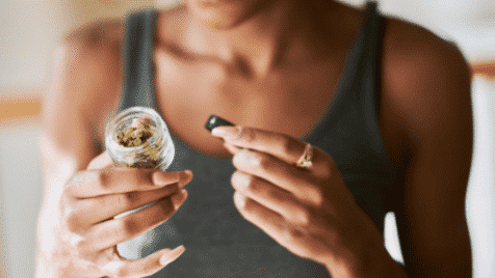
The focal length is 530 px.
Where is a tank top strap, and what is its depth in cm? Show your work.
Location: (138, 60)
Opposite edges: (136, 105), (141, 10)
Size in pixels = √((141 - 136)² + (105 - 10)²) = 95 px
Actual size ≈ 8.3 cm
Depth = focal length · actual size / size in pixels = 530 · 8.3 / 95 = 46.3 cm
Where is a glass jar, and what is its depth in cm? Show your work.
Location: (138, 159)
Opposite edges: (135, 258), (140, 107)
Size in pixels = √((140 - 135)² + (258 - 107)²) = 151 px
Actual size ≈ 10.6 cm
Depth = focal length · actual size / size in pixels = 530 · 10.6 / 151 = 37.2 cm
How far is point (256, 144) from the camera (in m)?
0.343
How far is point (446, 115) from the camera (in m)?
0.455
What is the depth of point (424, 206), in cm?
45.8
